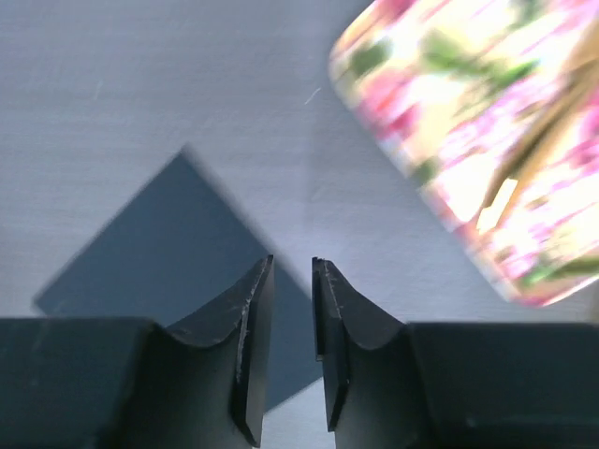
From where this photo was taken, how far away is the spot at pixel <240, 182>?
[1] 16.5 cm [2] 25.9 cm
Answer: [2]
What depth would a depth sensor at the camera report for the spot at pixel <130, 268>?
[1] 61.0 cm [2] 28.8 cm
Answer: [2]
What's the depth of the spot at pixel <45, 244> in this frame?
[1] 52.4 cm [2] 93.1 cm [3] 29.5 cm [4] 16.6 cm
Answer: [3]
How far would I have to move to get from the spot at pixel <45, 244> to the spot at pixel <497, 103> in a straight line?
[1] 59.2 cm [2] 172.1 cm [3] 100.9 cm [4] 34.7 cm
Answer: [4]
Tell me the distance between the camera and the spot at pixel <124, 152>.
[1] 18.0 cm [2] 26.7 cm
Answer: [2]
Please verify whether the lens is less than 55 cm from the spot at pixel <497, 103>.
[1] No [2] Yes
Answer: [2]
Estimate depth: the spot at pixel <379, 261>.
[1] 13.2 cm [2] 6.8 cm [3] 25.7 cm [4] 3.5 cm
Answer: [3]
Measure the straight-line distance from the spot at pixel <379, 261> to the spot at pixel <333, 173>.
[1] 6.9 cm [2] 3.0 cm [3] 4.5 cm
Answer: [1]
